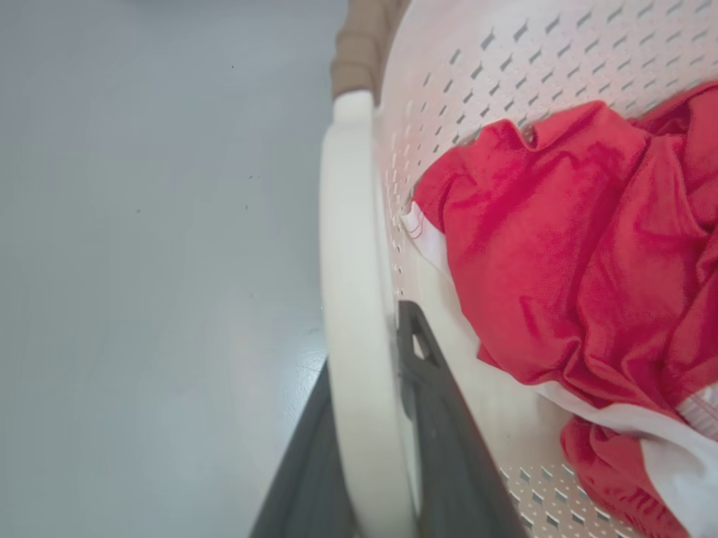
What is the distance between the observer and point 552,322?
16.1cm

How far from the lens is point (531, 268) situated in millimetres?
166

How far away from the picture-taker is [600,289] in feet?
0.514

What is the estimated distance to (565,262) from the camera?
0.540 ft

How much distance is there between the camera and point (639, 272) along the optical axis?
151mm

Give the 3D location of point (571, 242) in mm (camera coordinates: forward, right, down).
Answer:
(165, 100, -13)

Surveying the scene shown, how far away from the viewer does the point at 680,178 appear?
147mm

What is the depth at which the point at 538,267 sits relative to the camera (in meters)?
0.166

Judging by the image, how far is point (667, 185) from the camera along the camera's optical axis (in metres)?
0.149

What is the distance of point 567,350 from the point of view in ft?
0.519
